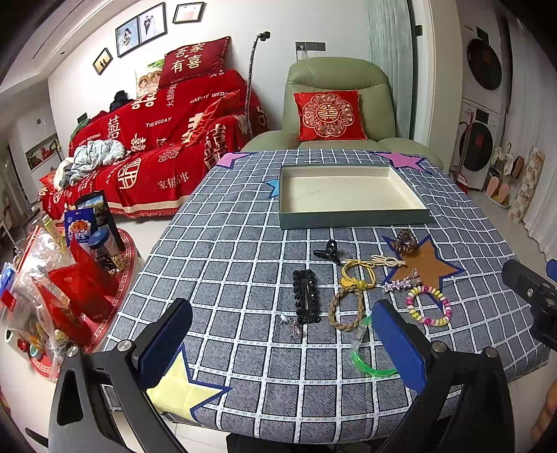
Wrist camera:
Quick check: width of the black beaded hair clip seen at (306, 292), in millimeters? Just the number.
31

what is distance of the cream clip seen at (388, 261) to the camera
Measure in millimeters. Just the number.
295

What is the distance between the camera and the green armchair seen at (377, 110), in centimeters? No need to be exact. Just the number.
113

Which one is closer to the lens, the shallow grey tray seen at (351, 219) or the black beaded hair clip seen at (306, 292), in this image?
black beaded hair clip

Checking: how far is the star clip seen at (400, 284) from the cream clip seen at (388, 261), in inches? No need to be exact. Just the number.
2

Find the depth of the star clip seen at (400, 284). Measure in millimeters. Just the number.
257

